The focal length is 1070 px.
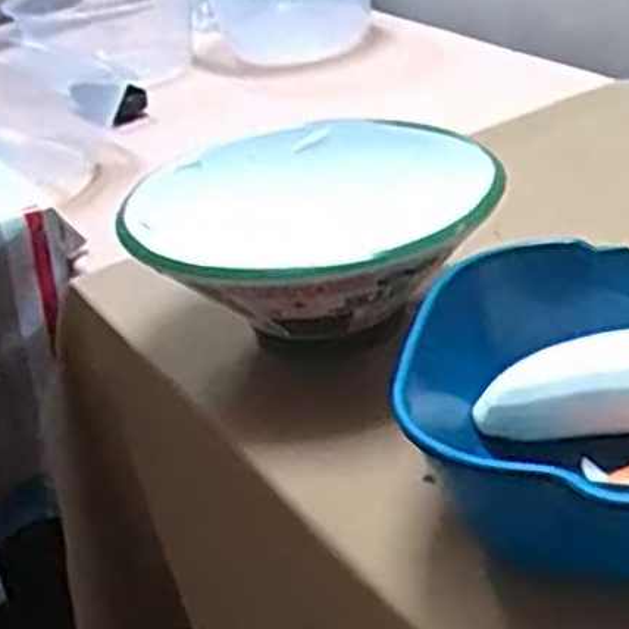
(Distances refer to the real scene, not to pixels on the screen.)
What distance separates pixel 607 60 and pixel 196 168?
795mm

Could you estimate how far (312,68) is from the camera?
4.359 ft

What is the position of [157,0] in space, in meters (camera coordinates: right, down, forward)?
(-0.213, -0.430, 1.491)

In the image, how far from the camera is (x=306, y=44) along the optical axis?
1332 millimetres

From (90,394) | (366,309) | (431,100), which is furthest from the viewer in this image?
(431,100)

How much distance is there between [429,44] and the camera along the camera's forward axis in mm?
1314

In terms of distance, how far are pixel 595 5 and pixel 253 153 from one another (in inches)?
28.64

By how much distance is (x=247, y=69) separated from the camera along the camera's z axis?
1.323 m

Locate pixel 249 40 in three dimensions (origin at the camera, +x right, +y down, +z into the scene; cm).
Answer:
(-8.1, -34.5, 136.0)

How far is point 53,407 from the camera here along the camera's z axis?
96.5 centimetres

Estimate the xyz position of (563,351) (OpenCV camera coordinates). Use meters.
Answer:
(0.130, 0.019, 0.548)

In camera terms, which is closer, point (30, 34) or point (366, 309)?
point (366, 309)

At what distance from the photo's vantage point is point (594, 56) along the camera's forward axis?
134.7cm

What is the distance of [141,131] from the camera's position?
3.812 feet

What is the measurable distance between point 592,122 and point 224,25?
0.635 m

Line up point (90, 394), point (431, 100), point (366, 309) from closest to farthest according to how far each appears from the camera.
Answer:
point (366, 309) < point (90, 394) < point (431, 100)

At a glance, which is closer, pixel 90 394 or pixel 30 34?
pixel 90 394

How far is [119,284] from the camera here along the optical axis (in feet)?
2.748

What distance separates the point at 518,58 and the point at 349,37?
0.212 meters

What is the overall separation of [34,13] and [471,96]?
22.43 inches

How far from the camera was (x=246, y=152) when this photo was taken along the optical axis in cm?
74.9

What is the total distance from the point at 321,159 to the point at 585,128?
0.842 feet
